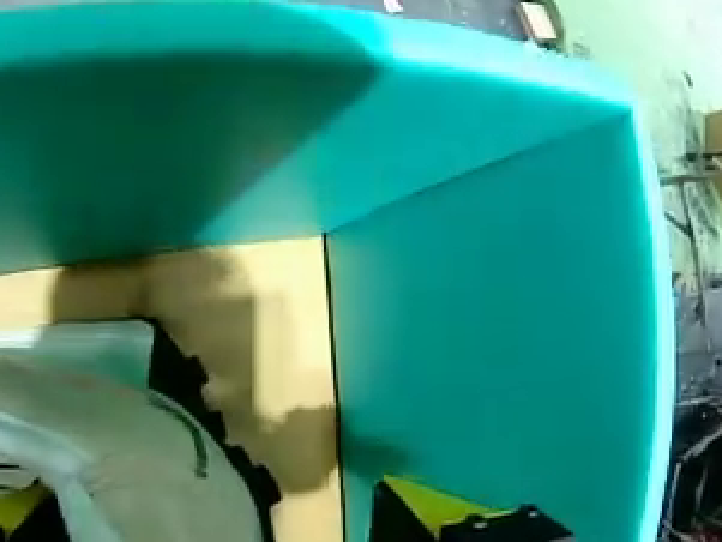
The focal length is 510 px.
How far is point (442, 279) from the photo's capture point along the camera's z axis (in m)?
0.13

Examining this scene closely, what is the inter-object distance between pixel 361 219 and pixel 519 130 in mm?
86

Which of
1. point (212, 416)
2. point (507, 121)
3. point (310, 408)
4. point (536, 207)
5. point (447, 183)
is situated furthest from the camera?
point (310, 408)

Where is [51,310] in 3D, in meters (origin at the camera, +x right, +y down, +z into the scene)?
(-0.100, 0.012, 0.144)

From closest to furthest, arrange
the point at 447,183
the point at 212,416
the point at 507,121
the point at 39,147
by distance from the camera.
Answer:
the point at 39,147, the point at 507,121, the point at 447,183, the point at 212,416

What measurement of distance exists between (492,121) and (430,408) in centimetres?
8.7

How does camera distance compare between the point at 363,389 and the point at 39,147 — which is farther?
the point at 363,389

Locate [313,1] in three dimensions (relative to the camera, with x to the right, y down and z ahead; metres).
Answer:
(-0.079, -0.646, 1.102)

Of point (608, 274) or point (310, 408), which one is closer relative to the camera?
point (608, 274)

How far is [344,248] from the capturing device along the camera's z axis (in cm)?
17.9

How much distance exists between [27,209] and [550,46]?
5.569ft

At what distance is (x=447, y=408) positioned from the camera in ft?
0.43

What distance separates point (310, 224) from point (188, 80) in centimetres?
11.2

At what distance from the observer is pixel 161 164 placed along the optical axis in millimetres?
73

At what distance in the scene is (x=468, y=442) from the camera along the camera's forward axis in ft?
0.41

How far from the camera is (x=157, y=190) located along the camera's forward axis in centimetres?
8.7

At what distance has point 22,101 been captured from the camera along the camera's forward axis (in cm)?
4.2

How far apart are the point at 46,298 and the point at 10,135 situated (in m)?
0.12

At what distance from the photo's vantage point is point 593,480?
87 mm

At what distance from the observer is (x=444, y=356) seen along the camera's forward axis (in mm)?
133

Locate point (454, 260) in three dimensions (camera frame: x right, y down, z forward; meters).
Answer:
(0.024, -0.003, 0.126)

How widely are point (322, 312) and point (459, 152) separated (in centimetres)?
10.7

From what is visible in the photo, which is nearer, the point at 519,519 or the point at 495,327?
the point at 519,519
